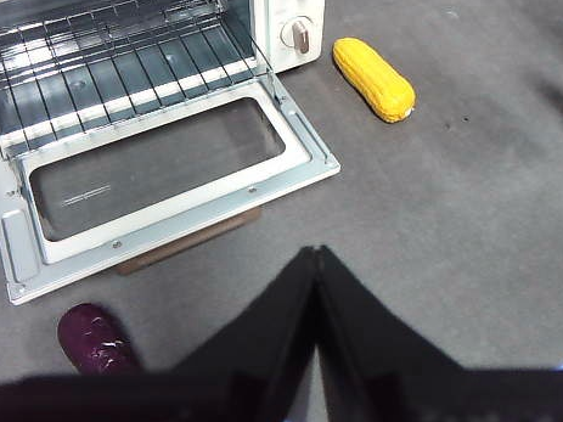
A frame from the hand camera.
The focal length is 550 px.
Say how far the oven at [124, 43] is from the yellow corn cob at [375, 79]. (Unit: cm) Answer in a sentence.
From the oven to the yellow corn cob it is 28.1 centimeters.
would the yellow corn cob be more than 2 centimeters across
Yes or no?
yes
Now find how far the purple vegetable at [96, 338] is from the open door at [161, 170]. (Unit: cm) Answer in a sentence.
The actual distance between the open door and the purple vegetable is close to 18.6 centimeters.
